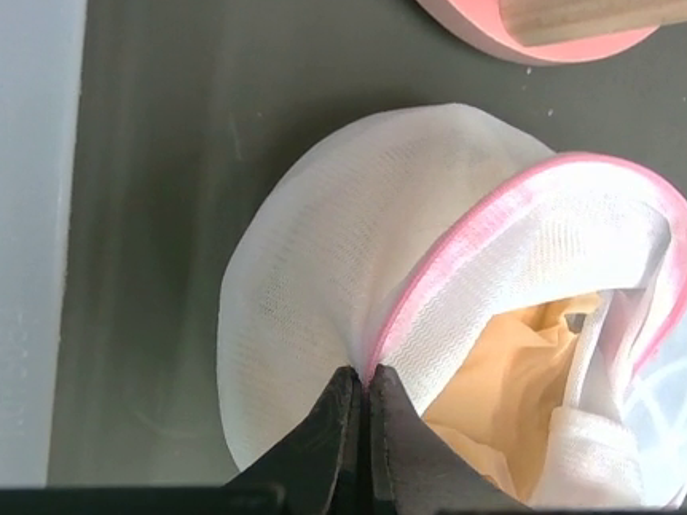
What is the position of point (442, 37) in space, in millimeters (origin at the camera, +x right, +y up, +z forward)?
(37, 83, 240)

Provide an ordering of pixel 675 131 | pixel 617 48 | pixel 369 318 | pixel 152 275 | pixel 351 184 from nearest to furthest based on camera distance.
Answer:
pixel 369 318 < pixel 351 184 < pixel 152 275 < pixel 617 48 < pixel 675 131

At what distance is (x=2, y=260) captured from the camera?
9.4 cm

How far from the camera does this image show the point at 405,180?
0.17 meters

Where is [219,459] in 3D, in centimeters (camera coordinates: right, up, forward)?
(-4.6, -7.6, 22.9)

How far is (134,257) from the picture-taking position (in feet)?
0.67

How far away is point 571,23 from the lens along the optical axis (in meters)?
0.20

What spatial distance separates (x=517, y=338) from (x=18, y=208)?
0.575ft

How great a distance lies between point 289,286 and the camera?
0.523 feet

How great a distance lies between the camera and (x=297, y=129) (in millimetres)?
221

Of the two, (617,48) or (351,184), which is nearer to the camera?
(351,184)

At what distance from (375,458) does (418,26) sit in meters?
0.19

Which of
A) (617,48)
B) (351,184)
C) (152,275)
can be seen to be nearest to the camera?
(351,184)

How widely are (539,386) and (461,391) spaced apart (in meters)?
0.03

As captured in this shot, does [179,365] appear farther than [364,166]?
Yes

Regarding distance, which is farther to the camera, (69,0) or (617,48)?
(617,48)

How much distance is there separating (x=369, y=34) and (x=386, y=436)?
16.8cm

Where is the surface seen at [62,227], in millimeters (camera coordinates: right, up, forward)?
(-43, 5, 97)

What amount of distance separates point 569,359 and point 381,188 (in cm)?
10.7

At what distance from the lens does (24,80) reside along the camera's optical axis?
9.3 cm

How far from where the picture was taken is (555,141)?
0.27 metres

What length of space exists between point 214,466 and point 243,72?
0.14m

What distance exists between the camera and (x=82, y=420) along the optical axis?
206 millimetres
